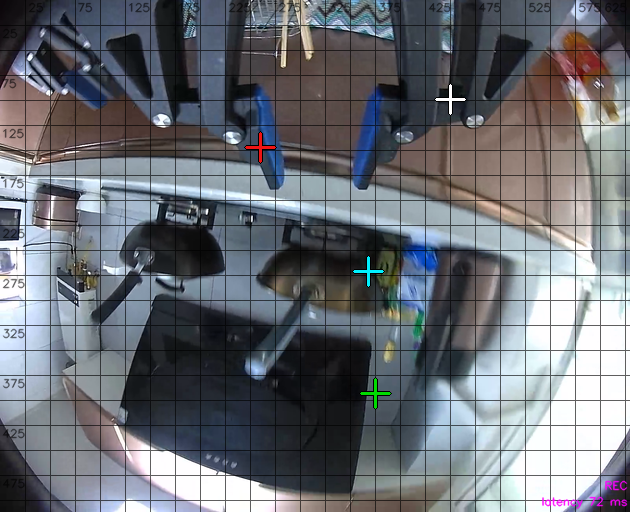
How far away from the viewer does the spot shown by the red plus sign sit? 8.3 centimetres.
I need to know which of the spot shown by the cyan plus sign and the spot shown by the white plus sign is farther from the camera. The spot shown by the cyan plus sign.
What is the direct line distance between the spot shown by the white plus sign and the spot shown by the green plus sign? 108.0 centimetres.
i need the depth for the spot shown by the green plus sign 87.8 centimetres.
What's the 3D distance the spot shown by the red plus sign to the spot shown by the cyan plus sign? 50.4 centimetres.
